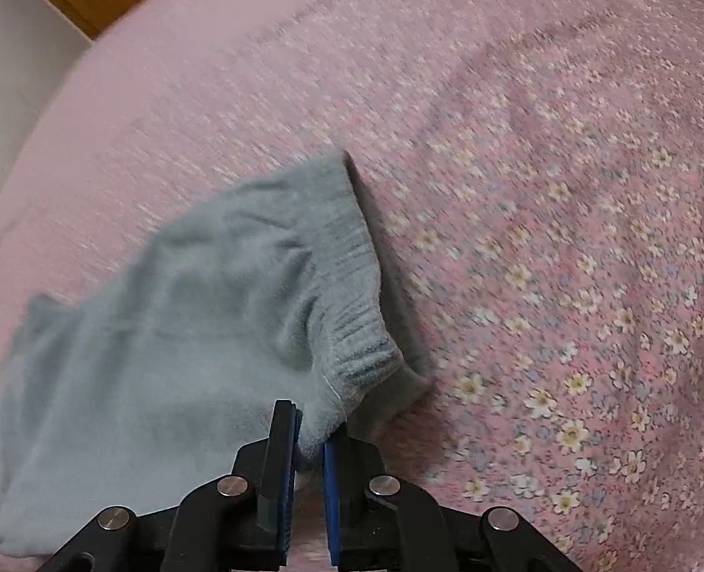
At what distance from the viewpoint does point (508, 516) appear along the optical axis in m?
0.066

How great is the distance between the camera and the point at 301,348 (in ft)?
0.495

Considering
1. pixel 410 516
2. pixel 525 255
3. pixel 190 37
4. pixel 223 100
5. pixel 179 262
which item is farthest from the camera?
pixel 190 37

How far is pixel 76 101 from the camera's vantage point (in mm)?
612

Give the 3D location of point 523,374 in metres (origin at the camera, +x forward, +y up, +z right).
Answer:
(0.133, -0.032, 0.066)

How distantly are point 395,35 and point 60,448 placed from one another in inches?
15.29

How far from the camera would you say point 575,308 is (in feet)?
0.445

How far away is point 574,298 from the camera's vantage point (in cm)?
13.8

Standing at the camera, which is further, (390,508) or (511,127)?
(511,127)

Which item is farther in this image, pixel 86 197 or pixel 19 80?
pixel 19 80

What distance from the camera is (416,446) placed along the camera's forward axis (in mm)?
136

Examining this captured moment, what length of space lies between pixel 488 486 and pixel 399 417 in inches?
1.77

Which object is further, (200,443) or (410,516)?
(200,443)

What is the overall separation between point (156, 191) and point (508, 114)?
0.260 metres

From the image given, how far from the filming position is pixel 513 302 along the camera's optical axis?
14.7 cm

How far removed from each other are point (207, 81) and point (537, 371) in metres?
0.381

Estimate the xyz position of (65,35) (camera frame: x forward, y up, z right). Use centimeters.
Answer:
(168.6, 184.1, -192.5)

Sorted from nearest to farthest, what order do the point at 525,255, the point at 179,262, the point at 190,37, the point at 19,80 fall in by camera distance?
the point at 525,255 < the point at 179,262 < the point at 190,37 < the point at 19,80

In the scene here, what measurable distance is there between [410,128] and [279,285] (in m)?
0.116

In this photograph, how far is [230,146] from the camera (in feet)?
0.850

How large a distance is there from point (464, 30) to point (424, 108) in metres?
0.100

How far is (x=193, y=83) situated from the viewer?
346 millimetres

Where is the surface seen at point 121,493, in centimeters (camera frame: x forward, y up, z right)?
(15.7, -11.2, -12.2)
